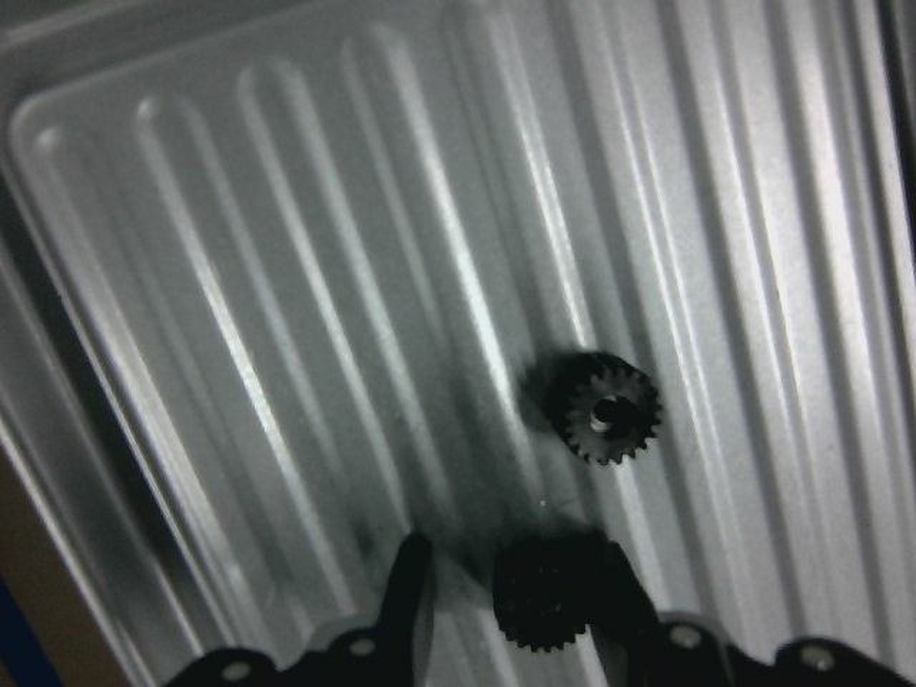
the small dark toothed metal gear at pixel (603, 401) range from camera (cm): 13.7
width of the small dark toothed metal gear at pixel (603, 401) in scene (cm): 2.1
